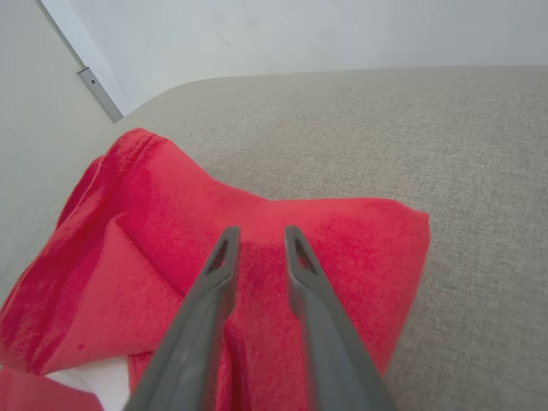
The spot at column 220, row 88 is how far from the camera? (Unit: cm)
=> about 41.1cm
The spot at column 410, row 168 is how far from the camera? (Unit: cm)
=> about 16.7cm
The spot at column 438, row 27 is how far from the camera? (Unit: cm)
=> about 38.9cm
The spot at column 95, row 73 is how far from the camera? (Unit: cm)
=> about 93.6cm
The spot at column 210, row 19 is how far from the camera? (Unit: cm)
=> about 59.1cm
